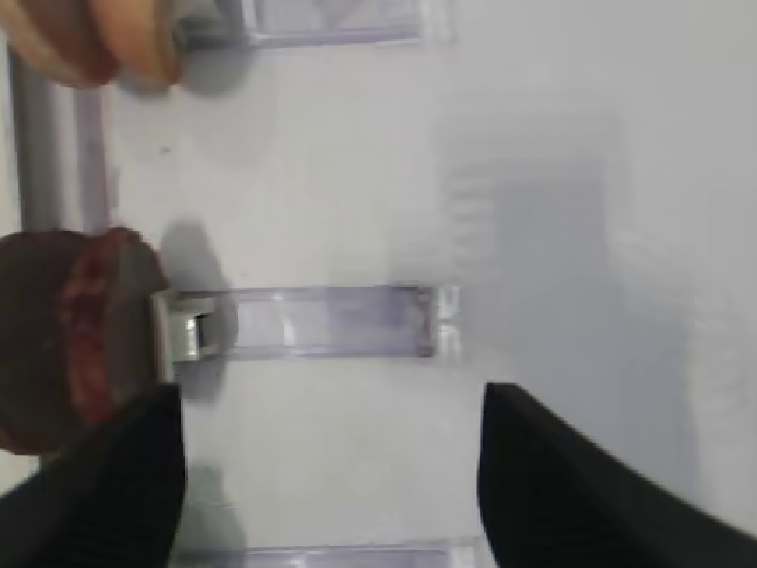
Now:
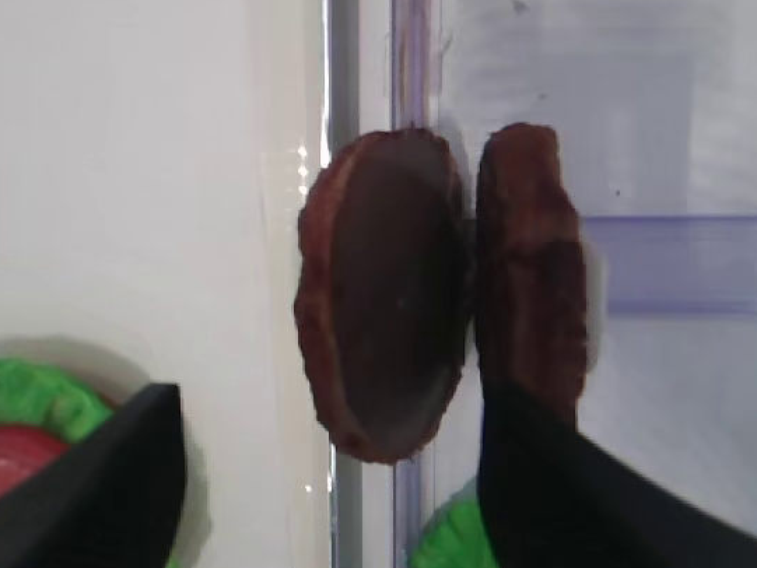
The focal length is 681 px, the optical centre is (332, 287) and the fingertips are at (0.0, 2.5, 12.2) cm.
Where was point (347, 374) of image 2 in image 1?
out of view
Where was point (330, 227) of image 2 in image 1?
out of view
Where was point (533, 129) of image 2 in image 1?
[117, 231]
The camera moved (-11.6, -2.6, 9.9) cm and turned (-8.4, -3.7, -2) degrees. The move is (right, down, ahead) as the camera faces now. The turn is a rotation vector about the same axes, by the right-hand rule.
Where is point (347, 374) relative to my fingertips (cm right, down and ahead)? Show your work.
In image 1: out of view, so can't triangulate
Estimated depth ≈ 16.3 cm
Right of the camera = (x − centre x) × depth ÷ focal length = (347 − 332) × 16.3 ÷ 681 = 0.4 cm
Down from the camera = (y − centre y) × depth ÷ focal length = (374 − 287) × 16.3 ÷ 681 = 2.1 cm
Offset = (right, down, depth) − fingertips = (0.4, 2.1, 16.3) − (0.0, 2.5, 12.2) = (0.4, -0.4, 4.1) cm
Between the fingers? no
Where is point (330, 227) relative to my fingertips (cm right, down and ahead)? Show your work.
In image 1: out of view, so can't triangulate
Estimated depth ≈ 15.7 cm
Right of the camera = (x − centre x) × depth ÷ focal length = (330 − 332) × 15.7 ÷ 681 = 0.0 cm
Down from the camera = (y − centre y) × depth ÷ focal length = (227 − 287) × 15.7 ÷ 681 = -1.4 cm
Offset = (right, down, depth) − fingertips = (0.0, -1.4, 15.7) − (0.0, 2.5, 12.2) = (0.0, -3.9, 3.5) cm
Between the fingers? no
